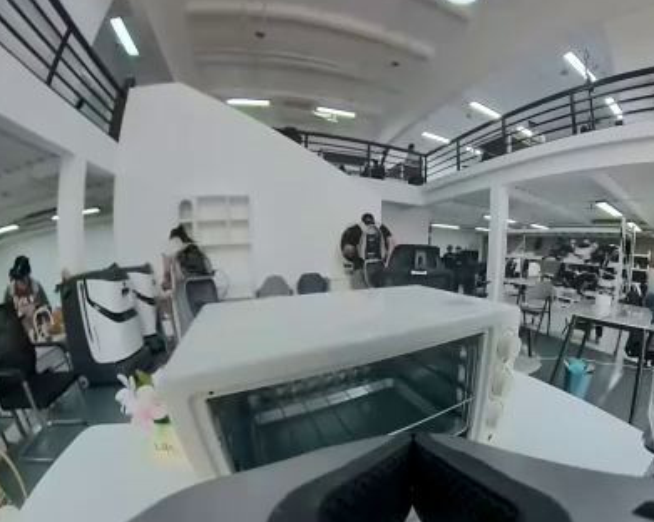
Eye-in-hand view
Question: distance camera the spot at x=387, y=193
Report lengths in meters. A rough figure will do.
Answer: 4.9 metres

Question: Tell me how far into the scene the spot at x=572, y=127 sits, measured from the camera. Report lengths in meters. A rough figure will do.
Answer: 2.2 metres

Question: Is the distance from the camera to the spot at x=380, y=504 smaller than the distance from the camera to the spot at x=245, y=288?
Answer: Yes

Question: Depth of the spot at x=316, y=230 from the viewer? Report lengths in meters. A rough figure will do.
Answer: 3.6 metres

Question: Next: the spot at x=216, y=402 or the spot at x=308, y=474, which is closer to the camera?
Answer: The spot at x=308, y=474

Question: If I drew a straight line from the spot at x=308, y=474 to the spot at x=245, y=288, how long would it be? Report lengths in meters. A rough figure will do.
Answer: 3.4 metres

